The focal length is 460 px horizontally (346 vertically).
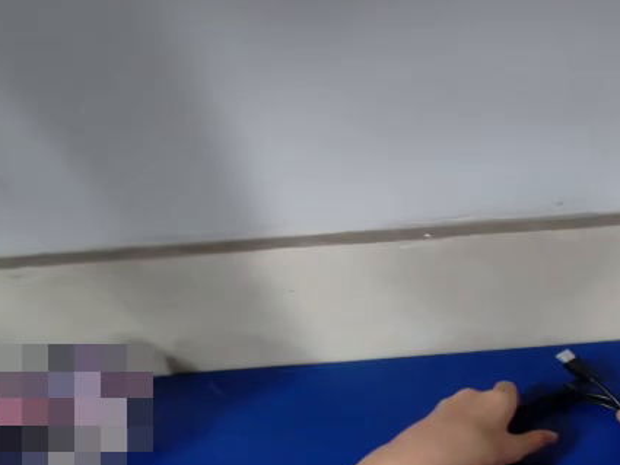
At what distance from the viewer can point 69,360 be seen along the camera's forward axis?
45.5 centimetres

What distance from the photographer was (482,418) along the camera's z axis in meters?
0.25

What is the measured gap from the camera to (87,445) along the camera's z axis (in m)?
0.43

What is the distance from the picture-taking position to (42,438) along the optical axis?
437 mm

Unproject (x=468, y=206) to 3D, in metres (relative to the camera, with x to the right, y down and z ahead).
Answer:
(0.119, -0.030, 0.357)

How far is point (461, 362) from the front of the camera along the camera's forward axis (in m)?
0.41

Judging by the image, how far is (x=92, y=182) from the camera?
41.3 cm

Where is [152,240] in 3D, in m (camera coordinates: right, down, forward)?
(-0.116, 0.014, 0.440)

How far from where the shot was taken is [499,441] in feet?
0.81

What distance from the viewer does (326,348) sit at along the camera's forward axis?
464 mm

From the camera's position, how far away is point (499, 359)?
0.40 metres

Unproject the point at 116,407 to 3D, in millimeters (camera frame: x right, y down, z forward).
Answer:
(-164, 202, 442)
